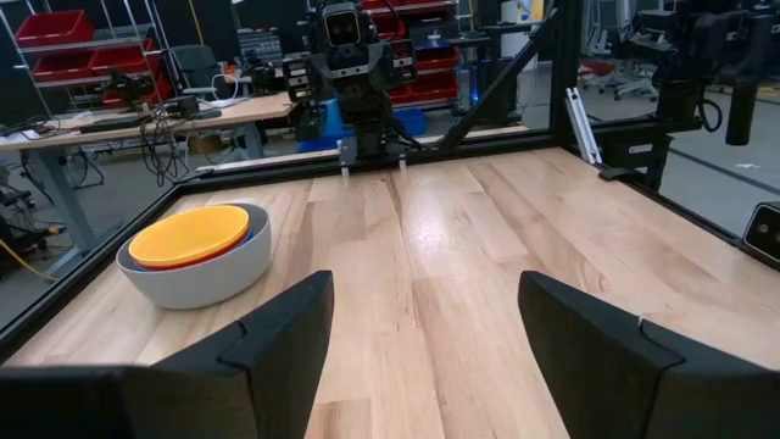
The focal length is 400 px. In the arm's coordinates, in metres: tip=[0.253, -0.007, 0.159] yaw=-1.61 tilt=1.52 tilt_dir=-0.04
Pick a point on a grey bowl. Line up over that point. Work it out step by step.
Grey bowl: at (201, 277)
Going straight down, the gripper lands: below the image
Offset right in the image ≈ -0.214 m
Offset up in the image ≈ 0.245 m
Image right, in the arm's axes = (cos(yaw), sin(yaw)) = (cos(-1.61), sin(-1.61)) = (-0.039, -0.999)
Image up, in the arm's axes = (-sin(yaw), cos(yaw)) = (0.999, -0.039)
Move = offset right × image right + offset up × image up = -0.214 × (-0.039, -0.999) + 0.245 × (0.999, -0.039) = (0.253, 0.204) m
New position = tip + move = (0.253, -0.007) + (0.253, 0.204) = (0.506, 0.197) m
Distance to move = √(0.253² + 0.204²) = 0.325 m
Already lined up (within 0.02 m)? 0.325 ≥ 0.02, so no
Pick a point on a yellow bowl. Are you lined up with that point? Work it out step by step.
Yellow bowl: at (189, 235)
Going straight down, the gripper lands: below the image
Offset right in the image ≈ -0.248 m
Offset up in the image ≈ 0.304 m
Image right, in the arm's axes = (cos(yaw), sin(yaw)) = (cos(-1.61), sin(-1.61)) = (-0.039, -0.999)
Image up, in the arm's axes = (-sin(yaw), cos(yaw)) = (0.999, -0.039)
Move = offset right × image right + offset up × image up = -0.248 × (-0.039, -0.999) + 0.304 × (0.999, -0.039) = (0.313, 0.236) m
New position = tip + move = (0.253, -0.007) + (0.313, 0.236) = (0.566, 0.229) m
Distance to move = √(0.313² + 0.236²) = 0.392 m
Lined up (within 0.02 m)? 0.392 ≥ 0.02, so no
